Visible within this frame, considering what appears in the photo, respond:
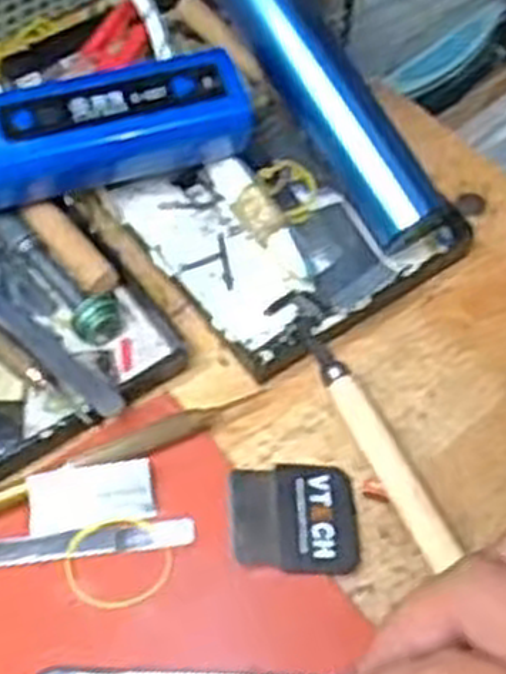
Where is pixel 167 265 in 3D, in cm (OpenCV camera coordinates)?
(-3.2, -2.6, 41.4)

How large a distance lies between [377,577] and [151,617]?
0.073 metres

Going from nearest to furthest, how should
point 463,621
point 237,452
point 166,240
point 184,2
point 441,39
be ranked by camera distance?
point 463,621 < point 237,452 < point 166,240 < point 184,2 < point 441,39

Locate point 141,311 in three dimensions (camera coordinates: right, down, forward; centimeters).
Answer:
(-4.0, -0.9, 39.8)

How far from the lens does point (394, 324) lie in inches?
16.01

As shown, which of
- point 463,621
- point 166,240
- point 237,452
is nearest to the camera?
point 463,621

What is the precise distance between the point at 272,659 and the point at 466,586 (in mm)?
71

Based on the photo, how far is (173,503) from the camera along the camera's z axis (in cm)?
35.8

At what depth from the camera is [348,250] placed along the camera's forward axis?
418 millimetres

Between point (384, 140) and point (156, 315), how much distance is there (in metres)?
0.106

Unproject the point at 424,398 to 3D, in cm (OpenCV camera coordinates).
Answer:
(6.0, 2.2, 39.1)

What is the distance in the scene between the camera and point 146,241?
1.380ft

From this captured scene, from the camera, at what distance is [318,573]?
34.7 cm

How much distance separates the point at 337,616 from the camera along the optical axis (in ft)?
1.106

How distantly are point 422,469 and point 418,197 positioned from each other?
0.328 ft

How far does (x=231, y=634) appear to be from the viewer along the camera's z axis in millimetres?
334

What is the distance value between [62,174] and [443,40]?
0.964 ft

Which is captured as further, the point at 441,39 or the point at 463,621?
the point at 441,39

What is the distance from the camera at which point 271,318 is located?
15.78 inches

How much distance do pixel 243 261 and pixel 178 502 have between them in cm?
10.1

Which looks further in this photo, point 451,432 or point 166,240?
point 166,240

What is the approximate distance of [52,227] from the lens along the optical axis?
1.323 ft
